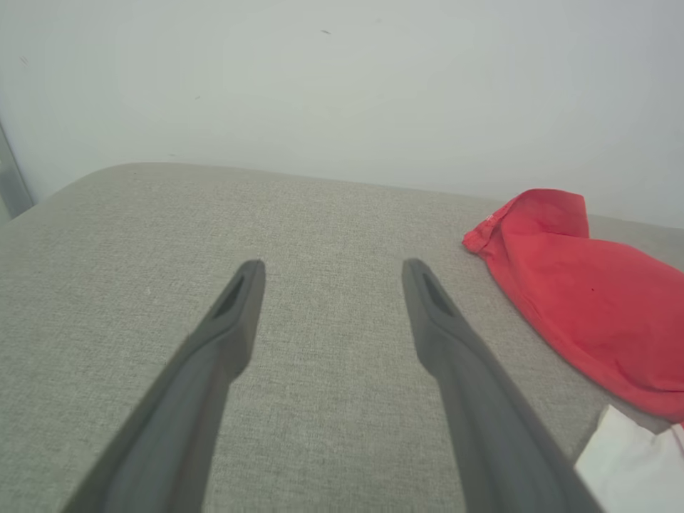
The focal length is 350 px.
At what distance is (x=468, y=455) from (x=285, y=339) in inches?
7.43

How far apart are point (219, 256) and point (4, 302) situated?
0.512 feet

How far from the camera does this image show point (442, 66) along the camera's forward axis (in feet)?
1.702

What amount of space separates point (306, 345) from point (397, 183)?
0.462 m

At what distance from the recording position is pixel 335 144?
0.605 meters

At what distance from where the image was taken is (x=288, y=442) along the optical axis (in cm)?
19.0

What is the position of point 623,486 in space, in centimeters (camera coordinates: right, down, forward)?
(14.8, 12.1, 17.6)

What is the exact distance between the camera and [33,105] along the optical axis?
23.88 inches

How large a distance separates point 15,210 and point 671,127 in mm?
1248

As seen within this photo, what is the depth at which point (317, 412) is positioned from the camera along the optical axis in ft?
0.666

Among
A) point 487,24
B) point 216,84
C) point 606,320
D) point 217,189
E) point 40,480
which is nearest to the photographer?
point 40,480

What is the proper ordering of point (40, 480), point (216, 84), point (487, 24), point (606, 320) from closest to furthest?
point (40, 480) → point (606, 320) → point (487, 24) → point (216, 84)

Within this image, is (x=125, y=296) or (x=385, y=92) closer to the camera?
(x=125, y=296)

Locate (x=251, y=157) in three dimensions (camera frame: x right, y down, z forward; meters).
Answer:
(-0.167, -0.183, 0.633)

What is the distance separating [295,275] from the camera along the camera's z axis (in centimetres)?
28.8

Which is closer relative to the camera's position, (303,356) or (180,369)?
(180,369)

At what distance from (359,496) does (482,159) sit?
0.566 metres

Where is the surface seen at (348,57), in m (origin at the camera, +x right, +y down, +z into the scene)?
(0.010, -0.307, 0.522)

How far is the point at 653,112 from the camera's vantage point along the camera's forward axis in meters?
0.530

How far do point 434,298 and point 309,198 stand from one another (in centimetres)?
33.9

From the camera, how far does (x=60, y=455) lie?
17.6cm

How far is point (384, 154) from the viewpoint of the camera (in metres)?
0.609

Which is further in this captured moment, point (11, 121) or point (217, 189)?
point (11, 121)
